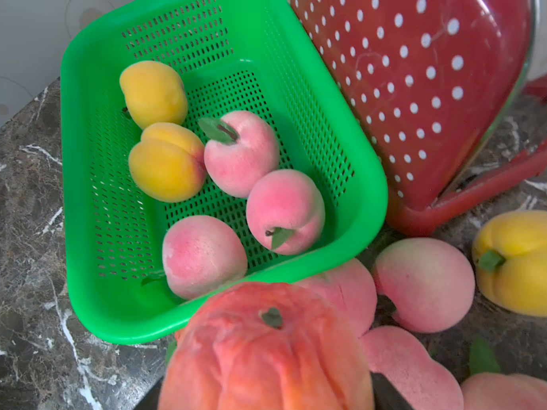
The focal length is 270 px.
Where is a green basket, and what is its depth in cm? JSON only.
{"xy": [140, 326], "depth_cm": 19.4}
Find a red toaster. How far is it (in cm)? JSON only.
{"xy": [420, 102], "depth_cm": 18.0}
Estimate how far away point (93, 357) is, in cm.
29.1
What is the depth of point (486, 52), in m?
0.138
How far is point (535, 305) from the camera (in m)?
0.205
